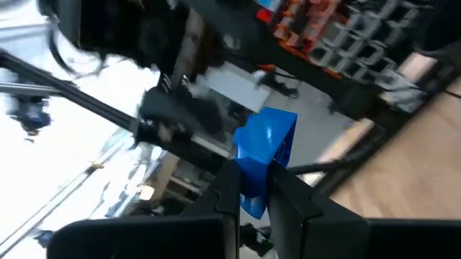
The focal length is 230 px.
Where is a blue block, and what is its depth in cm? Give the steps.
Position in the image: (263, 139)
Edges: (248, 212), (269, 108)
Span in the image = √((269 − 248)² + (212 − 108)²) = 106 px
Real span ≈ 5.2 cm
Distance from the camera = focal length × real span / span in the image = 230 × 5.2 / 106 = 11.3 cm
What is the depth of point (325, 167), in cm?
61.2
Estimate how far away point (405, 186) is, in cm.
44.2
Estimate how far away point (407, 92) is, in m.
0.525
